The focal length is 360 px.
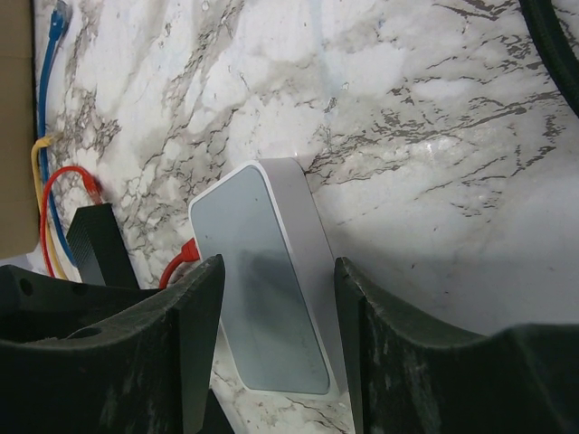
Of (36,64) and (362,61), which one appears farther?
(36,64)

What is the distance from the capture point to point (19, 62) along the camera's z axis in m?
0.411

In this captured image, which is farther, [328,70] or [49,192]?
[49,192]

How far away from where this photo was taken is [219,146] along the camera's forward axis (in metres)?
0.199

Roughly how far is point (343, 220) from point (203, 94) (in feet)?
0.378

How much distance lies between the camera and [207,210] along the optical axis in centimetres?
17.9

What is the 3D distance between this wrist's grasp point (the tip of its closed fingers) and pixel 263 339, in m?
0.039

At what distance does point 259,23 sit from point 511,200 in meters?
0.131

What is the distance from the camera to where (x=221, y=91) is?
0.190 m

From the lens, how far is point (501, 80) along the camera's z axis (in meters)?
0.101

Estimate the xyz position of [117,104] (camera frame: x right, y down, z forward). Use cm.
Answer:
(-14.2, -9.3, 28.5)

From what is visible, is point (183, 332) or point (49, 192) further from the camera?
point (49, 192)

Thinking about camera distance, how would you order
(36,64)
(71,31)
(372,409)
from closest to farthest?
1. (372,409)
2. (71,31)
3. (36,64)

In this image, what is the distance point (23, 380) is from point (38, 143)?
470mm

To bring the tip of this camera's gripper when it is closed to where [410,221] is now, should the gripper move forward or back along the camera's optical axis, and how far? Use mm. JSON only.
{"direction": "back", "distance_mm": 21}

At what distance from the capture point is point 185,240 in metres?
0.242

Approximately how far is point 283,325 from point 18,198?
0.521m

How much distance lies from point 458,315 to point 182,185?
18.1cm

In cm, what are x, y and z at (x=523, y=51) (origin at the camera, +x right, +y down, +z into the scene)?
(6.4, -4.6, 9.7)

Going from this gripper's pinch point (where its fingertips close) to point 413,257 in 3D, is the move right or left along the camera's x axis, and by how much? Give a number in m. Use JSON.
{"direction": "right", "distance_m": 0.050}

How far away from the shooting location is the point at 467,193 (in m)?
0.113

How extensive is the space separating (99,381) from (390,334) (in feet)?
0.169

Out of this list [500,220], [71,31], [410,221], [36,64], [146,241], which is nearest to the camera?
[500,220]

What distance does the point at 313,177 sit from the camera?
156mm

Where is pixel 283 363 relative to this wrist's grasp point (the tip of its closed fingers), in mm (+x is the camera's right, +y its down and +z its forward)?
(2, 44, 6)

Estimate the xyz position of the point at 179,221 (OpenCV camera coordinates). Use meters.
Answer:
(-0.078, 0.002, 0.244)

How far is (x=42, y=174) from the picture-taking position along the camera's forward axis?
48.0cm
